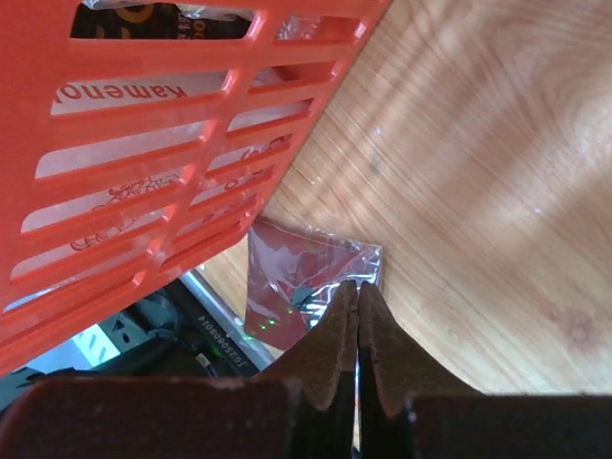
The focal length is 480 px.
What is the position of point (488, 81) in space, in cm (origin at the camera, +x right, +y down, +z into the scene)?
(5.7, -4.6, 14.4)

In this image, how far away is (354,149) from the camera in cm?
17.9

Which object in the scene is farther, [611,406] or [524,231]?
[524,231]

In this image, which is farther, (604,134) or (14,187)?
(604,134)

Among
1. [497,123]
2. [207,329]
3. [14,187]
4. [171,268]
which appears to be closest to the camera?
[14,187]

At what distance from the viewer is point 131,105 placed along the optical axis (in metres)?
0.098

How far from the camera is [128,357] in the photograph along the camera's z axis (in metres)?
0.229

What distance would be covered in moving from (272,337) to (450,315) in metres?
0.091

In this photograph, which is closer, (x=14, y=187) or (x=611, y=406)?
(x=611, y=406)

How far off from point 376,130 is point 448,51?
0.120 ft

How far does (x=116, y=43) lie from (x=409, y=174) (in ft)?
0.358

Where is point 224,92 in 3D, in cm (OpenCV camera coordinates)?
(-1.8, -3.1, 11.3)

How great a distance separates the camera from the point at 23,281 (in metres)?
0.110

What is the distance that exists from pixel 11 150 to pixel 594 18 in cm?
14.0

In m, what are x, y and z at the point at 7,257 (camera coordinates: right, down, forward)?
(-0.057, 0.006, 0.099)

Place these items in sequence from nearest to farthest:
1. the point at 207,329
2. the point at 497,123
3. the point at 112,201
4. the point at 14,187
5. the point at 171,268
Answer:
1. the point at 14,187
2. the point at 112,201
3. the point at 497,123
4. the point at 171,268
5. the point at 207,329

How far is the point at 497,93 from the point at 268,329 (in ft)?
0.475

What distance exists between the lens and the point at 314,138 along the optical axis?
188 millimetres

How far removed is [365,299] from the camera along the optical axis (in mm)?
127

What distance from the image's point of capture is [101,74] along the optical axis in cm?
8.4

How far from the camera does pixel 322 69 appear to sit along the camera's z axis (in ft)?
0.483

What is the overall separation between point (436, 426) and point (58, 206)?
0.313 feet

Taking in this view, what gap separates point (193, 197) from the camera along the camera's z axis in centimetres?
14.0
